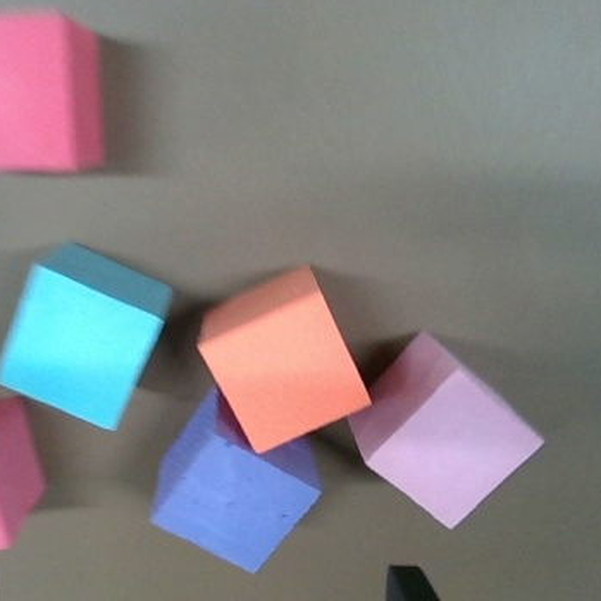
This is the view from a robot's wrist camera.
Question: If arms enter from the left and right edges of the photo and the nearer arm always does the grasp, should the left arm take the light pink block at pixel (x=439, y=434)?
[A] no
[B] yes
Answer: [A] no

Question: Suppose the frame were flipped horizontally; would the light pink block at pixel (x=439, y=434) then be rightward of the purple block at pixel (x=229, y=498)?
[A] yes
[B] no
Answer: [B] no

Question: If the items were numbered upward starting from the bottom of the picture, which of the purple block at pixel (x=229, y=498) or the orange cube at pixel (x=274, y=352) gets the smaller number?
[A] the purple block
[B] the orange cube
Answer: [A] the purple block

